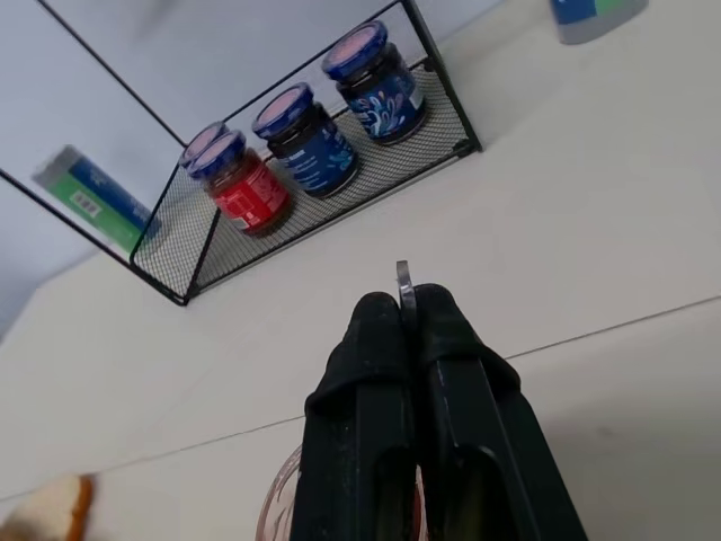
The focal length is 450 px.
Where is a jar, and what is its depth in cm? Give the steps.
Location: (379, 89)
Edges: (346, 36), (413, 132)
Span in the image = sqrt((413 - 346)**2 + (132 - 36)**2) = 117 px
Physical span ~ 9.4 cm
Distance = focal length * physical span / span in the image = 450 * 9.4 / 117 = 36.2 cm
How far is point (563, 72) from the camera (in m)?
0.32
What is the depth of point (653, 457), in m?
0.15
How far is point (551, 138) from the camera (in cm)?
28.1
